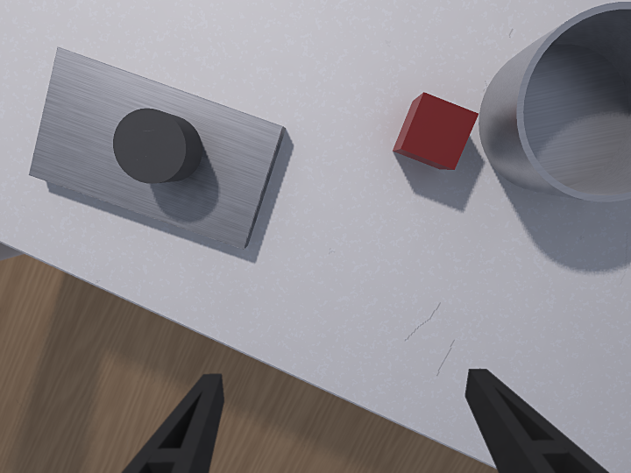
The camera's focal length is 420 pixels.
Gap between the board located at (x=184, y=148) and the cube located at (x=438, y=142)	2.2 in
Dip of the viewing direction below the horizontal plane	80°
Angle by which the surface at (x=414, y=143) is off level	0°
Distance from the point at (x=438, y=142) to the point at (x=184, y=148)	4.5 in
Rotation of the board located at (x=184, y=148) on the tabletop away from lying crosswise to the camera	19°
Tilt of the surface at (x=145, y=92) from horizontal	0°
